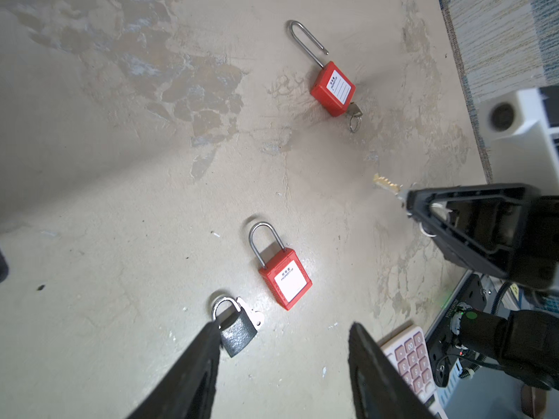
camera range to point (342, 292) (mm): 304
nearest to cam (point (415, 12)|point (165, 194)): point (165, 194)
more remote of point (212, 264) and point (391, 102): point (391, 102)
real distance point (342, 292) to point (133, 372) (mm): 226
